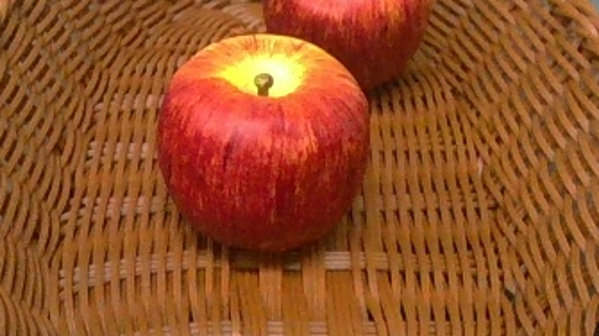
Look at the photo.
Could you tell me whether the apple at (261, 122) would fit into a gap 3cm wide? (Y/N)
N
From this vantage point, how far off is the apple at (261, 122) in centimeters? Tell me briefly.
Somewhere near 21.3cm.
